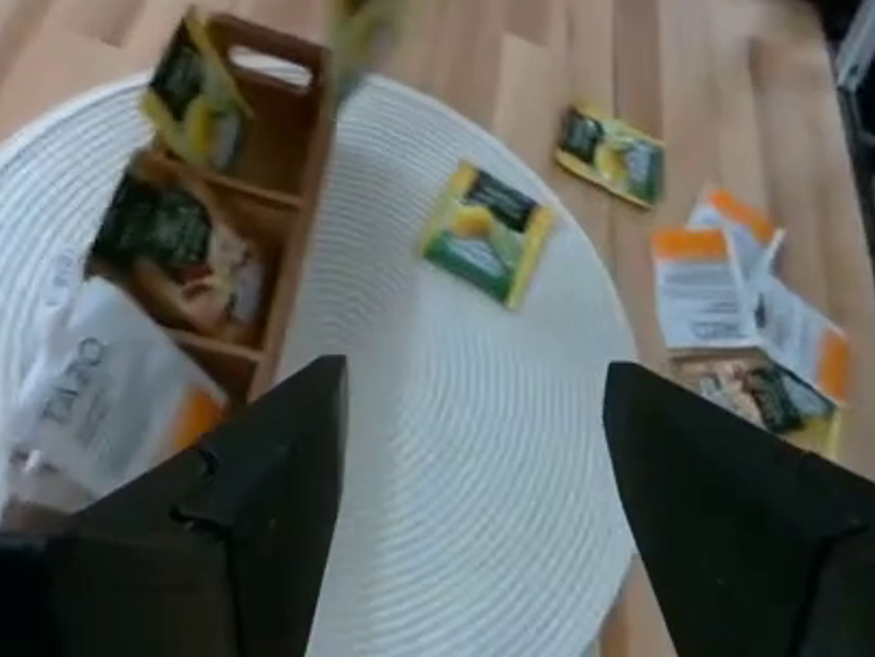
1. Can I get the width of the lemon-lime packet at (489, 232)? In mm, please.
The estimated width of the lemon-lime packet at (489, 232) is 68 millimeters.
